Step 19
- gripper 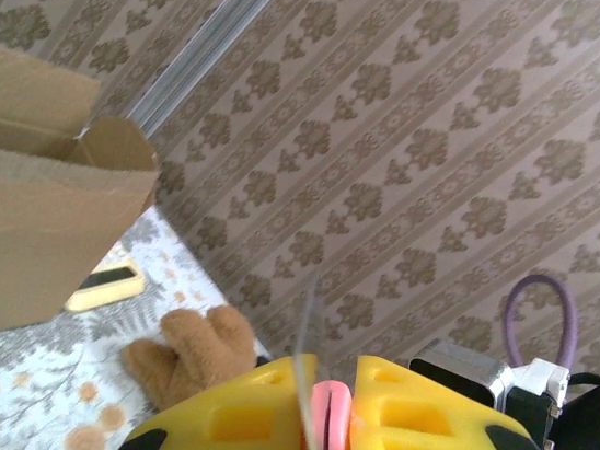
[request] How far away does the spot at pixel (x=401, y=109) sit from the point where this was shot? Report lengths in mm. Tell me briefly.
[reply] 684 mm, roughly.
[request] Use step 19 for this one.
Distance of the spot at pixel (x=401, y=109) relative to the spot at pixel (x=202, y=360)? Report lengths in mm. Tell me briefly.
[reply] Close to 478 mm.
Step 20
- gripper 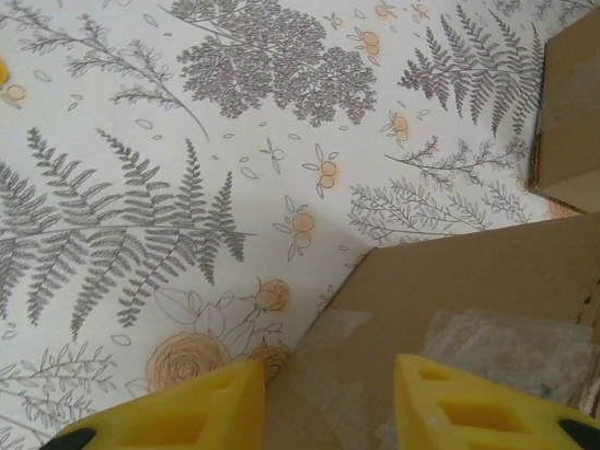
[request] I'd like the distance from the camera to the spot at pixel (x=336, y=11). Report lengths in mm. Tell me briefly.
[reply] Somewhere near 274 mm.
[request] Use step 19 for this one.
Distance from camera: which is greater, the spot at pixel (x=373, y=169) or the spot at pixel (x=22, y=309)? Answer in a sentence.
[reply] That would be the spot at pixel (x=373, y=169).
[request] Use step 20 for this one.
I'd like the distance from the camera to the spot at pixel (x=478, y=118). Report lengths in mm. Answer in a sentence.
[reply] That's 299 mm.
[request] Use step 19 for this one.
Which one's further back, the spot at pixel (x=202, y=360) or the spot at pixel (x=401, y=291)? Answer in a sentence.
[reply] That would be the spot at pixel (x=401, y=291).
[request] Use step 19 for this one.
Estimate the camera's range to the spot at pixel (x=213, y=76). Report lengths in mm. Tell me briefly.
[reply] Approximately 800 mm.
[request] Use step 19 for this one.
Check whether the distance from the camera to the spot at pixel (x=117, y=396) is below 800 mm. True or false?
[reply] true
